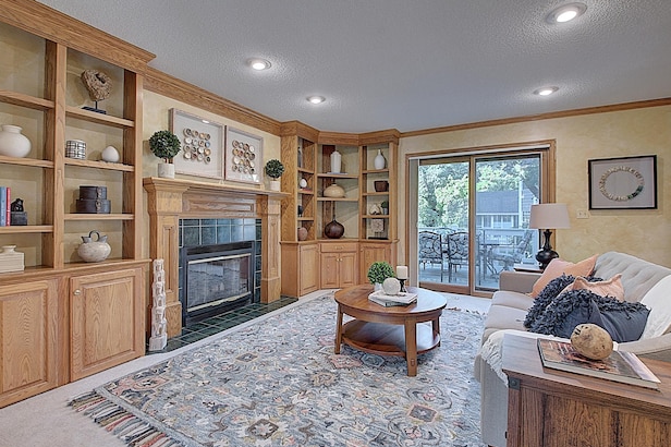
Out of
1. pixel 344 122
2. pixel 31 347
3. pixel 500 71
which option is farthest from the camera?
pixel 344 122

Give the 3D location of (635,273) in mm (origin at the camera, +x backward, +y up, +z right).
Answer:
(-2198, -320, 1940)

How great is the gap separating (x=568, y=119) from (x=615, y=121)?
48cm

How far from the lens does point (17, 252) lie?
2.31 meters

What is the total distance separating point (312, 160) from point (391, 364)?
355 centimetres

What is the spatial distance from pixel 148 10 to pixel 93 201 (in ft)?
4.74

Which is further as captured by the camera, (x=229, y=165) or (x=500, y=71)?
(x=229, y=165)

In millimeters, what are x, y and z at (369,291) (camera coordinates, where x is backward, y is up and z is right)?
(-3278, -663, 333)

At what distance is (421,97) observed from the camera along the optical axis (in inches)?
150

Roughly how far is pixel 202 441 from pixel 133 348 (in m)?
1.40

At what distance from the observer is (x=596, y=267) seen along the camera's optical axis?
281 cm

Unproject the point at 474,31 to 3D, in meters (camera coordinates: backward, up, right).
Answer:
(-2.45, 1.39, 1.01)

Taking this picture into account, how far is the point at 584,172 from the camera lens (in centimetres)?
424

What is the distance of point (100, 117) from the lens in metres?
2.60

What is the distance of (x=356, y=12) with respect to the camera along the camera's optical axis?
2221 millimetres

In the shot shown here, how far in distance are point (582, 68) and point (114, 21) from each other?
12.6 feet

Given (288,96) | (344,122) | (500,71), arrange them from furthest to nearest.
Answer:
(344,122), (288,96), (500,71)

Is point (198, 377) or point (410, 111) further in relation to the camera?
point (410, 111)

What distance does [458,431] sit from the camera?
1840mm

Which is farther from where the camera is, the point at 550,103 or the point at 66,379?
the point at 550,103

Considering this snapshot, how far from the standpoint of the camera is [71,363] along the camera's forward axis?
234 cm

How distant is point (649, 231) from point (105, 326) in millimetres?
5617

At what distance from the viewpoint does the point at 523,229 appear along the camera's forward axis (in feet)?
15.9
